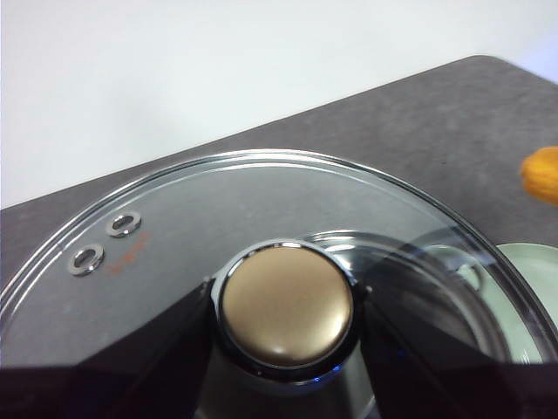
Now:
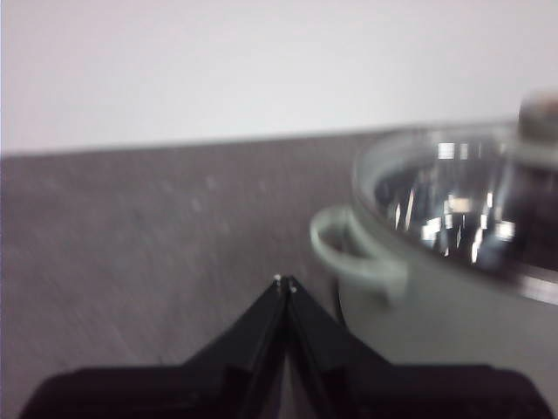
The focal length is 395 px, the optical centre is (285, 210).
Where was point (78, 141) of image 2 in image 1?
out of view
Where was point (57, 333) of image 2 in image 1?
out of view
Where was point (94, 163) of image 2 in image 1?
out of view
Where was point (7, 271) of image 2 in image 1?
out of view
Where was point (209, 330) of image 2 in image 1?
out of view
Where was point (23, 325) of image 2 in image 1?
out of view
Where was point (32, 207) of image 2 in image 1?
out of view
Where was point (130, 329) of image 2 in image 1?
out of view
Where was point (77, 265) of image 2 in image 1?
out of view
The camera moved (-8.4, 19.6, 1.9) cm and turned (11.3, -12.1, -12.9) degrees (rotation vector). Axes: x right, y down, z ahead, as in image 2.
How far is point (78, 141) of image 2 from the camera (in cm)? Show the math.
Match in image 1: out of view, so can't triangulate
Estimated depth ≈ 72.7 cm
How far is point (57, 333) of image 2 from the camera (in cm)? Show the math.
Match in image 1: out of view, so can't triangulate
Estimated depth ≈ 33.8 cm
